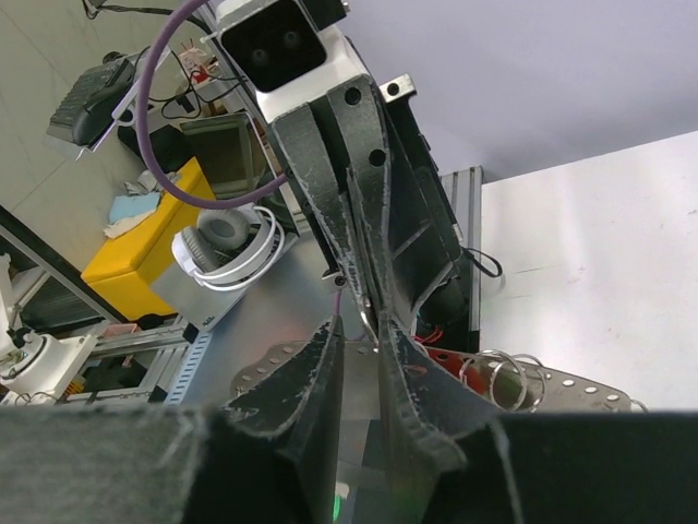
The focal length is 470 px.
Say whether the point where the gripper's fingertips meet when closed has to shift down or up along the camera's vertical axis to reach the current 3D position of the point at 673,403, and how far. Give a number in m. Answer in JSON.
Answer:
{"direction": "down", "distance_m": 0.108}

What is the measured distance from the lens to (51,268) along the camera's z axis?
238.0 centimetres

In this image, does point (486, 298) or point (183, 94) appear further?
point (183, 94)

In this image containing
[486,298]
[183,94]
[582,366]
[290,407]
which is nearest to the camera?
[290,407]

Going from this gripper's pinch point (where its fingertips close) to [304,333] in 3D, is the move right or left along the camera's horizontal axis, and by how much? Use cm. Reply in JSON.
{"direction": "left", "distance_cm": 6.9}

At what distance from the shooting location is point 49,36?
2.405 metres

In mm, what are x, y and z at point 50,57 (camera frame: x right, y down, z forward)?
(-1498, -1028, 2406)

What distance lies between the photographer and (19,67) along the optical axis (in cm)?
228.5

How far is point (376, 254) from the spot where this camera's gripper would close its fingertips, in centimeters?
5.5

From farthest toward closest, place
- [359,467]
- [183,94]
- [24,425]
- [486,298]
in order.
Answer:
[183,94], [486,298], [359,467], [24,425]

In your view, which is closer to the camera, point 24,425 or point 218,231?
point 24,425

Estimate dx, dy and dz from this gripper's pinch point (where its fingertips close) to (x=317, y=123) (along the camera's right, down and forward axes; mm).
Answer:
(-19, -85, 79)

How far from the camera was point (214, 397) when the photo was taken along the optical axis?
696mm

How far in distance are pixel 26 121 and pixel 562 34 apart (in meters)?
2.508

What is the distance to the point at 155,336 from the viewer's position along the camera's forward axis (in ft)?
2.805

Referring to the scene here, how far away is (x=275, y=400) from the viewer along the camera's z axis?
0.266 ft

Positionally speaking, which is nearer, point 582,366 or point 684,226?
point 582,366

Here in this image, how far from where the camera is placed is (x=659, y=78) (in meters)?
0.630

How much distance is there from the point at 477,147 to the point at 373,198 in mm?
615

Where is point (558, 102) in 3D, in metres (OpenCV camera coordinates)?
(0.311, -0.236, 0.684)

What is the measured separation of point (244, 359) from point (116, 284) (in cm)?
190.0

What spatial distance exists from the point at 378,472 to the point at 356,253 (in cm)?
36.6

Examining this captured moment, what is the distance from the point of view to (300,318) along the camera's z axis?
28.85 inches

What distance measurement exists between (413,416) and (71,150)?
2.365ft

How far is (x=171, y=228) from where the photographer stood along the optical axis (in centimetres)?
246.8

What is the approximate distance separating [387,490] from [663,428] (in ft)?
1.622

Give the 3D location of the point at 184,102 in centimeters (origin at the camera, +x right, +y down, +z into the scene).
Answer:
(-27.0, -26.3, 78.5)
